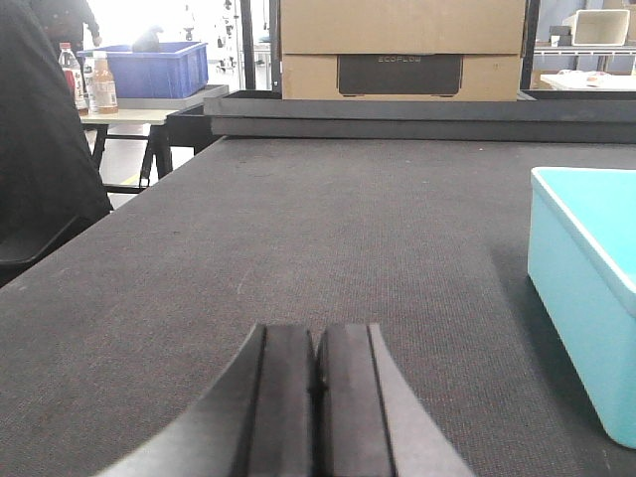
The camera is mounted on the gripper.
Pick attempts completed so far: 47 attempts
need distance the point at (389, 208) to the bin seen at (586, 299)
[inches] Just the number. 13.4
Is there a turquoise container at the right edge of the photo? Yes, a turquoise container is partly in view at the right edge.
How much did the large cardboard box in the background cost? Can't tell from the photo.
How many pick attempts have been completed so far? So far, 47 pick attempts have been completed.
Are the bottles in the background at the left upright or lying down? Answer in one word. Upright
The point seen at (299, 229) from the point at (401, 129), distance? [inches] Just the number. 19.8
